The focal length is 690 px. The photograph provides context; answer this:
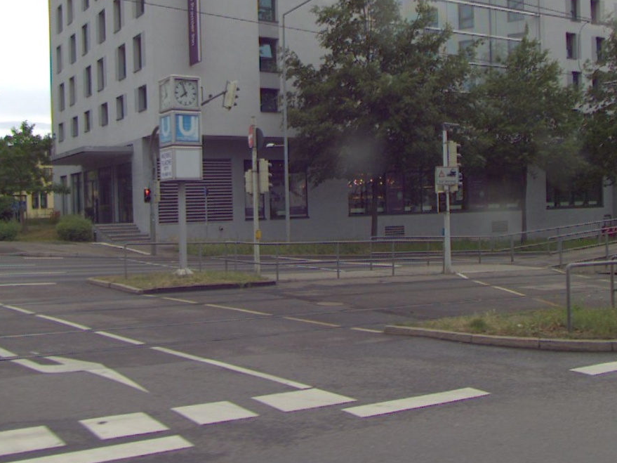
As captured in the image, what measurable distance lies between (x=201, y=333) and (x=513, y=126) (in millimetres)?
36149

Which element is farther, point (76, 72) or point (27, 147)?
point (76, 72)

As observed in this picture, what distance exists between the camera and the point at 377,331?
30.3ft

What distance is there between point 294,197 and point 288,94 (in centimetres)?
647

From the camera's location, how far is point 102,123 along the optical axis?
42556 millimetres

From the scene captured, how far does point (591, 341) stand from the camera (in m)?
8.50

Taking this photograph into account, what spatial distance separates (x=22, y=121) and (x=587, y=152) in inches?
1554

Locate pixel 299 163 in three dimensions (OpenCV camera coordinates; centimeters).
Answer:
(-57, -355, 3773)

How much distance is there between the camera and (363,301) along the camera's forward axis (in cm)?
1267

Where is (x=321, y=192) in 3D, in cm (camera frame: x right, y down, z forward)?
(72, -245, 4507)

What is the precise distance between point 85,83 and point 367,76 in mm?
21156

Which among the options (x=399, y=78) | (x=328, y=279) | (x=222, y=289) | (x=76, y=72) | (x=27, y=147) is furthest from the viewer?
(x=76, y=72)

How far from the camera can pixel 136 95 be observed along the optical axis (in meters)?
37.8

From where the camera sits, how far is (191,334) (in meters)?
8.87

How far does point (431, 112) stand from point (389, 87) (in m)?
2.81

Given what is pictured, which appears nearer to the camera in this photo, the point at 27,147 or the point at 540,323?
the point at 540,323

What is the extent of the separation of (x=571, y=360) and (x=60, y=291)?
9.93 m

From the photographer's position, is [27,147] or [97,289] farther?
[27,147]

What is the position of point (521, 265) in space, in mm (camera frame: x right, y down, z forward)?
(6218, 972, 21435)

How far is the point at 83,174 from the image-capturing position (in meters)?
46.8

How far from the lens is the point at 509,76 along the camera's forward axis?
4434 centimetres

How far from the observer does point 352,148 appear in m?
35.3

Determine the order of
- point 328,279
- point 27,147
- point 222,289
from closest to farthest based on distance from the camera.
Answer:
point 222,289, point 328,279, point 27,147
